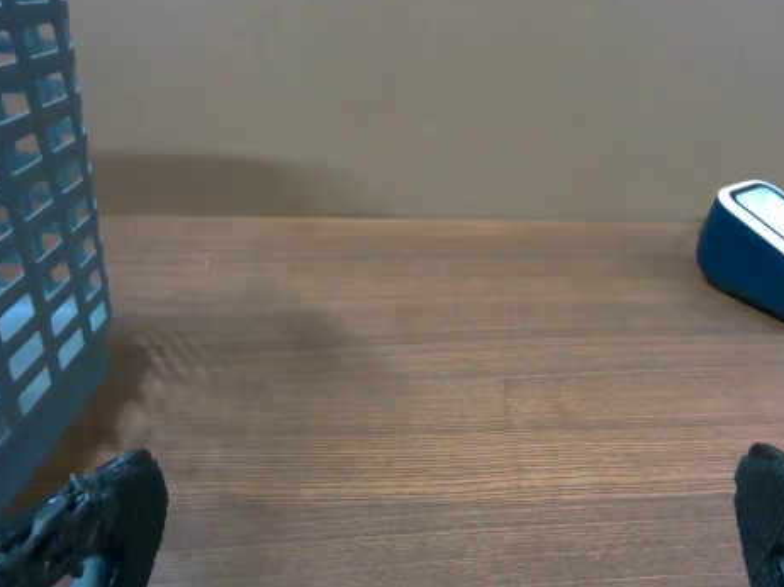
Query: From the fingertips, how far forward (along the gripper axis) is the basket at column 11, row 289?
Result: approx. 6.1 inches
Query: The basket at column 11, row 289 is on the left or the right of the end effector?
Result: left
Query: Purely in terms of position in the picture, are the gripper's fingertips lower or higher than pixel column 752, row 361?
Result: lower
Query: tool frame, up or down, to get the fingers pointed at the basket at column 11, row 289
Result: down
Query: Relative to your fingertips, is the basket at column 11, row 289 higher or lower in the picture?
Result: higher
